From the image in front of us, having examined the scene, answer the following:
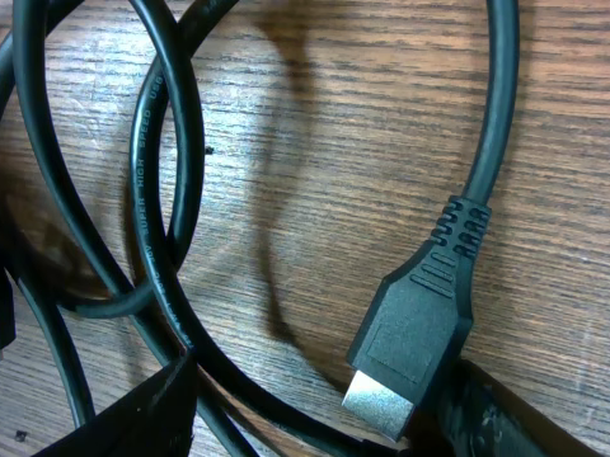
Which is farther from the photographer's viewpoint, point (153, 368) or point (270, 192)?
point (153, 368)

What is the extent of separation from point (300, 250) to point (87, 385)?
0.287 ft

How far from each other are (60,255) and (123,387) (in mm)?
47

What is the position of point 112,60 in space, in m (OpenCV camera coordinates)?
(-0.054, -0.047, 0.118)

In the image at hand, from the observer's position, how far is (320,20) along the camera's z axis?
9.6cm

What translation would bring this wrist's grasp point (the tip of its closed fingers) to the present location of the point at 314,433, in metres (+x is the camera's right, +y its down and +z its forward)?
(-0.002, 0.017, 0.009)

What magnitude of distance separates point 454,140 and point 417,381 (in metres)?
0.05

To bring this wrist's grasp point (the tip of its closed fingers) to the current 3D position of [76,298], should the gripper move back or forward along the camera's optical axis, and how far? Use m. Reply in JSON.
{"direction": "forward", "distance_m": 0.035}

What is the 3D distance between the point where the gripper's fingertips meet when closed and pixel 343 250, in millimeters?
30

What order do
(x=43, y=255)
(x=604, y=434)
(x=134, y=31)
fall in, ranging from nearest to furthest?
(x=604, y=434), (x=134, y=31), (x=43, y=255)

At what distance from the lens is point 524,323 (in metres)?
0.09

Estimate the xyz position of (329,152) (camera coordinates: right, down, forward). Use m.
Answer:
(0.006, -0.018, 0.100)

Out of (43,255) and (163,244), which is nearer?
(163,244)

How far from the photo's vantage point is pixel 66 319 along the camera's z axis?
0.14 meters

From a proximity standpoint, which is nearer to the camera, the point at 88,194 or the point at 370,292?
the point at 370,292

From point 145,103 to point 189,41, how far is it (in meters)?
0.02

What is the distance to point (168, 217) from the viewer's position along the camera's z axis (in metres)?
0.12

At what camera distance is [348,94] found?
0.317ft

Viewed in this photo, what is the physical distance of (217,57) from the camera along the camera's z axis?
0.350 ft

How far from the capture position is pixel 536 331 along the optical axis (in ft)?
0.29

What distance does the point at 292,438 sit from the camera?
11.5cm

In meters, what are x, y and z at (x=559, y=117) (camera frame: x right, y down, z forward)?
(0.053, -0.023, 0.082)

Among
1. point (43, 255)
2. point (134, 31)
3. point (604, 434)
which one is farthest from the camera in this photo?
point (43, 255)

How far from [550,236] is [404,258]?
0.03 metres

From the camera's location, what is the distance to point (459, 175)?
0.09 metres

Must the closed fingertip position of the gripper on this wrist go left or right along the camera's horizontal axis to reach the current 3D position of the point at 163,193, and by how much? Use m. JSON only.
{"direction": "left", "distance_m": 0.044}

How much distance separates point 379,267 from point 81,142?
95 millimetres
